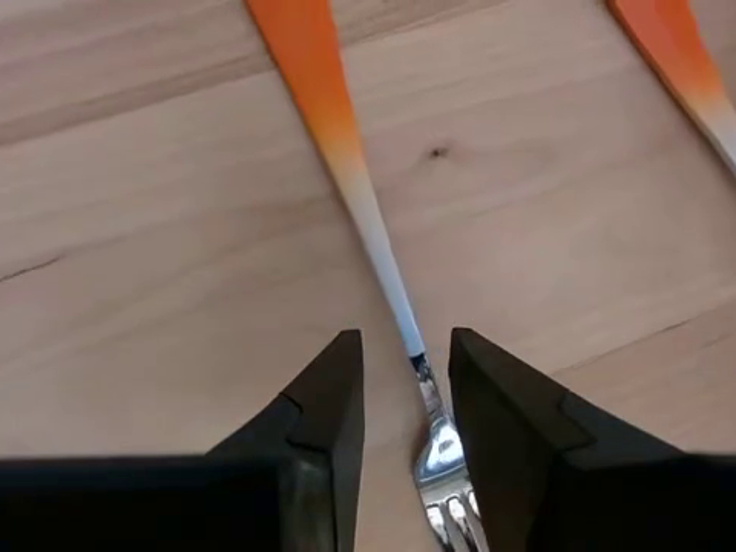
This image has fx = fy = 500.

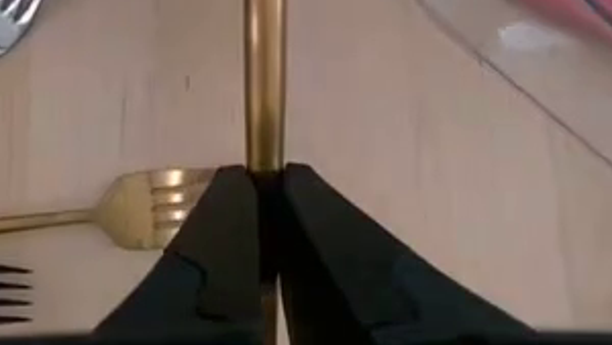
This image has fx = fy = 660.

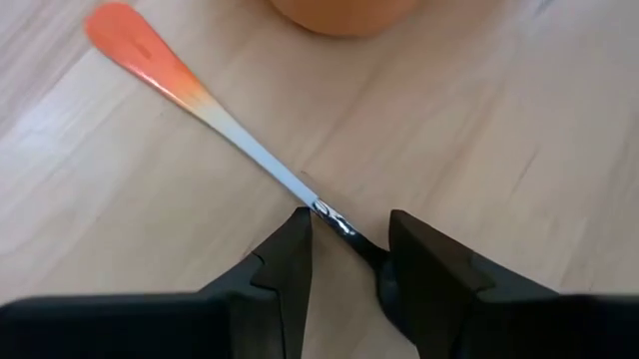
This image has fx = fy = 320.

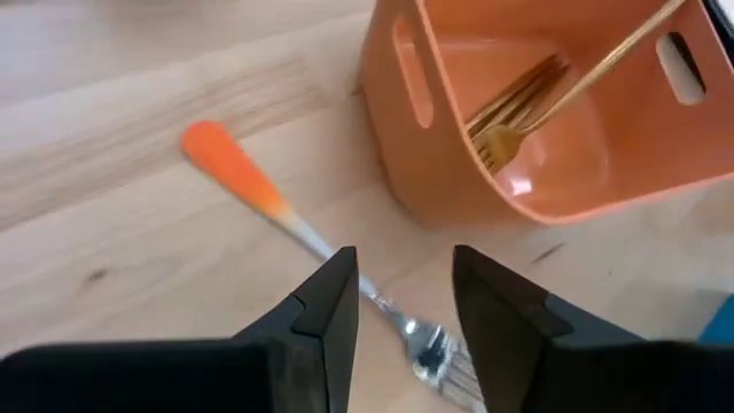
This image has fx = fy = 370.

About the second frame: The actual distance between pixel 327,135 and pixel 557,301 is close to 93 mm.
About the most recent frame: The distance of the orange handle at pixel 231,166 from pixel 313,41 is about 89 mm.
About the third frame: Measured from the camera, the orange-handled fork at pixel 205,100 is 103 mm away.
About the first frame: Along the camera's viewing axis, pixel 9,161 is 104 mm out.
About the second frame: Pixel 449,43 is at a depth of 249 mm.
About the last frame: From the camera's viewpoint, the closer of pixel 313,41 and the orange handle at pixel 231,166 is the orange handle at pixel 231,166.
